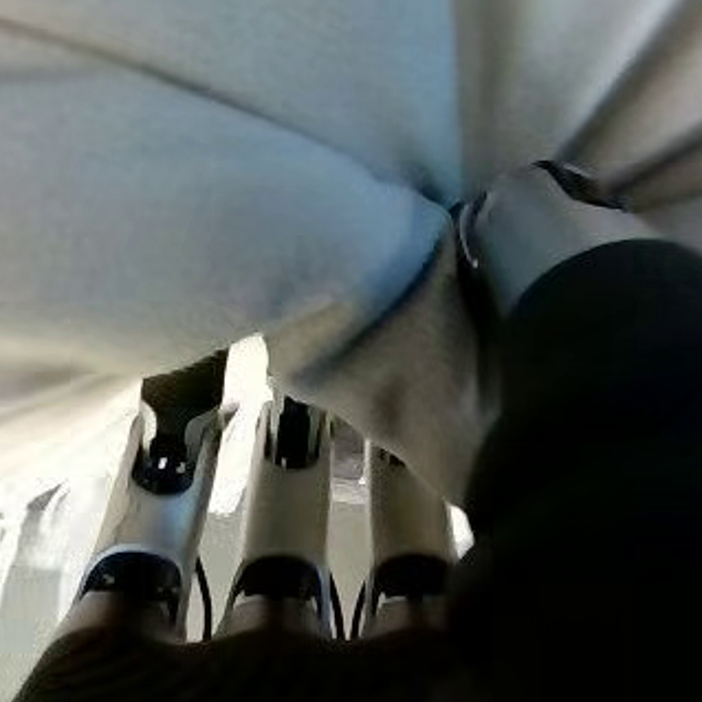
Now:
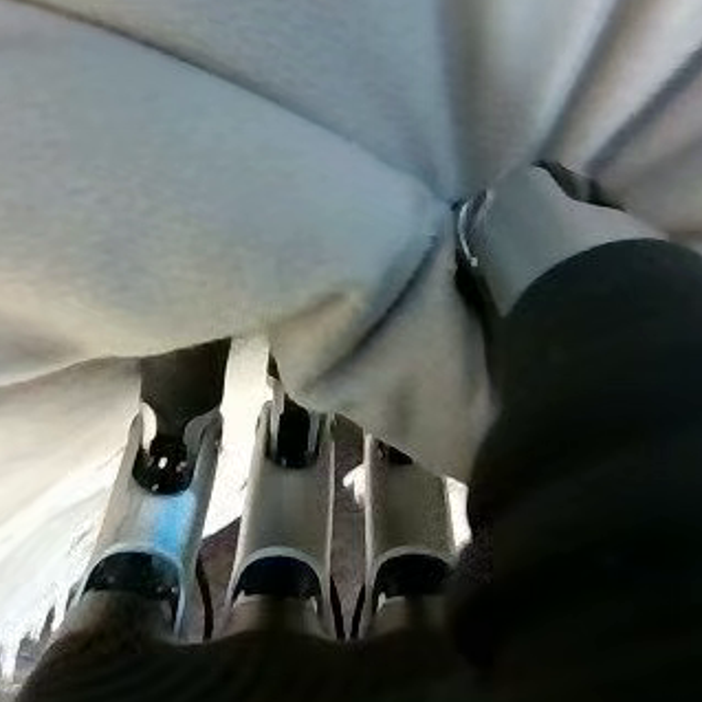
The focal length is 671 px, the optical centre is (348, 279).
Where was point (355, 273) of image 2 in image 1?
moved
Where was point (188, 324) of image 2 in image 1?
moved
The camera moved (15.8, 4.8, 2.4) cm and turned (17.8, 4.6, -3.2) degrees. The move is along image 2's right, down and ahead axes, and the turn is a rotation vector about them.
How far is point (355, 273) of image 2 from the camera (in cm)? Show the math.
Match in image 1: it moved, so can't triangulate
Depth ≈ 8.5 cm
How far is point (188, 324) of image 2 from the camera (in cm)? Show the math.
Match in image 1: it moved, so can't triangulate
Depth ≈ 8.7 cm
